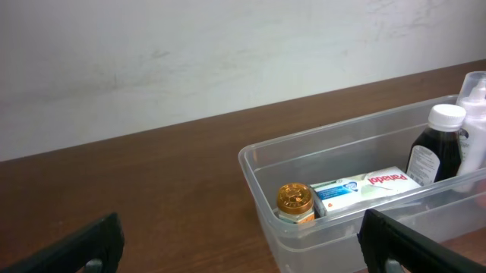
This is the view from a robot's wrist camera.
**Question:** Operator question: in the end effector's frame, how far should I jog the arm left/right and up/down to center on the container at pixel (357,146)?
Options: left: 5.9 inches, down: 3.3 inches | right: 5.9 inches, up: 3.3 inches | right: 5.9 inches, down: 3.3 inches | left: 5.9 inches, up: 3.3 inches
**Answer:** right: 5.9 inches, down: 3.3 inches

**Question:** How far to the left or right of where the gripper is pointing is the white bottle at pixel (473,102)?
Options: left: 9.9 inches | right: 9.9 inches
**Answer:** right: 9.9 inches

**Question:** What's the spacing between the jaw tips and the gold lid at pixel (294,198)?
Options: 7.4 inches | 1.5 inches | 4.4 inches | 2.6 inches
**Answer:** 7.4 inches

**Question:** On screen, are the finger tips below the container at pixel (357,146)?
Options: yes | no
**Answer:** yes

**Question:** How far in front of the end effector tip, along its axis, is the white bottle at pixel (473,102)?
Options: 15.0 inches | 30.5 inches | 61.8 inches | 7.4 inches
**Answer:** 7.4 inches

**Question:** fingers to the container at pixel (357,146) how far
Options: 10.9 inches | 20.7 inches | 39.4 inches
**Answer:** 10.9 inches

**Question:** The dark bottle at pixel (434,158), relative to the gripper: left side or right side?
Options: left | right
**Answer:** right

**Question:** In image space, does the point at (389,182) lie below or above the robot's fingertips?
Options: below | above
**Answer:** above

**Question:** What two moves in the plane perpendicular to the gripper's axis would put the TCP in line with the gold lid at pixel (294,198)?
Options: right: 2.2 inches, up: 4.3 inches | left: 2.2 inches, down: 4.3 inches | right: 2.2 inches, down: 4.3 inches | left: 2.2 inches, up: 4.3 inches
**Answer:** right: 2.2 inches, down: 4.3 inches

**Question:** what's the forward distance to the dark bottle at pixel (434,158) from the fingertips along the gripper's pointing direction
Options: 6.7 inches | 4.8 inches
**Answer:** 6.7 inches

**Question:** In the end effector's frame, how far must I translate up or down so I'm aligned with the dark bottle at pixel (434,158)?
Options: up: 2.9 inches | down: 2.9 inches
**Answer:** down: 2.9 inches

